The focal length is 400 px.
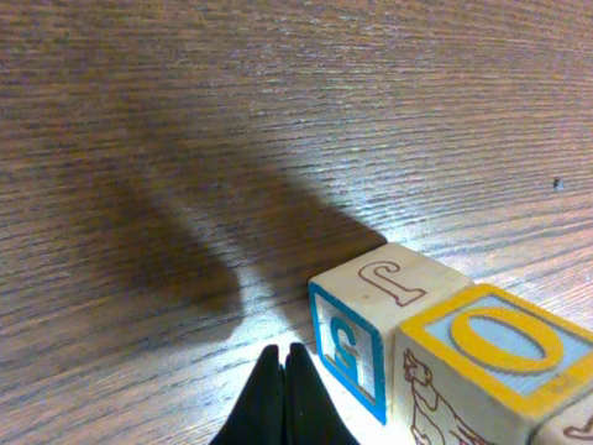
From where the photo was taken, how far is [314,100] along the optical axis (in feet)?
0.313

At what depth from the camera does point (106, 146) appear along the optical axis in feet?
0.246

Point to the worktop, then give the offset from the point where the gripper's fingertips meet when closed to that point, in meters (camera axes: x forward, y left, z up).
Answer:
[138, 147], offset (-0.017, 0.028, 0.049)

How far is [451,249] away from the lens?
141mm

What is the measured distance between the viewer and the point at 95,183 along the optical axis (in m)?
0.076

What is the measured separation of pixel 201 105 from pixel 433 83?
68 mm

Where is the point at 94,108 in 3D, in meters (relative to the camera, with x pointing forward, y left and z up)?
(0.072, 0.037, 0.021)

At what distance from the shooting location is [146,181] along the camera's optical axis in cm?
8.1

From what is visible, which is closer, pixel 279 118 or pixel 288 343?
pixel 279 118

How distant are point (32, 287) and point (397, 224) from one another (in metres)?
0.095

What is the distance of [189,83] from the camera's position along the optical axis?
8.0 centimetres

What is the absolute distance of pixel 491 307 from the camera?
0.290 ft

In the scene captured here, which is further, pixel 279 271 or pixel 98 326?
pixel 279 271

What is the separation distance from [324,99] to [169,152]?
0.128 ft

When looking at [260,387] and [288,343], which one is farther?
[288,343]

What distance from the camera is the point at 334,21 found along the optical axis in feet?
0.302

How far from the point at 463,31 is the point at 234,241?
3.46 inches

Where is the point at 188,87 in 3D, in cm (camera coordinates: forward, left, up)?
(8.0, 2.2, 2.7)
